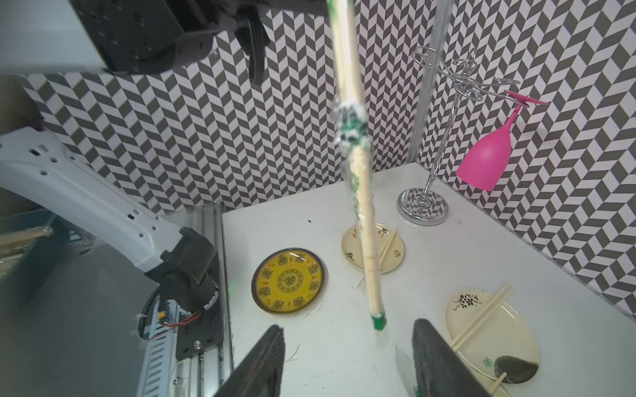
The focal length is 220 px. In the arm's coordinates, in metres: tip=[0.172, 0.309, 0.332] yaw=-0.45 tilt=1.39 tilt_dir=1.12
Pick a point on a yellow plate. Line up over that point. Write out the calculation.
Yellow plate: pixel (288, 280)
Going straight down, the gripper lands: below the image
Error right in the image ≈ -0.090 m
Error up in the image ≈ 0.254 m
Image right, in the arm's axes = (cos(yaw), sin(yaw)) = (cos(-0.45), sin(-0.45)) = (0.900, -0.435)
Image up, in the arm's axes = (-sin(yaw), cos(yaw)) = (0.435, 0.900)
Move = error right × image right + error up × image up = -0.090 × (0.900, -0.435) + 0.254 × (0.435, 0.900) = (0.029, 0.268) m
New position = tip + move = (0.172, 0.309) + (0.029, 0.268) = (0.201, 0.577) m
Distance to move = √(0.029² + 0.268²) = 0.270 m
Lined up to begin with (within 0.02 m)? 0.270 ≥ 0.02, so no
